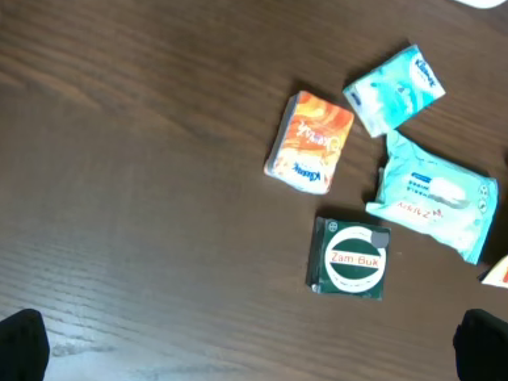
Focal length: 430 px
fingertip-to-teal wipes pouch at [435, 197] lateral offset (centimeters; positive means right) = 16.3
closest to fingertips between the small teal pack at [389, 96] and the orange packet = orange packet
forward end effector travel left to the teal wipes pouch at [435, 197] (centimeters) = 25.6
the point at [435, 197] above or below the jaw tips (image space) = above
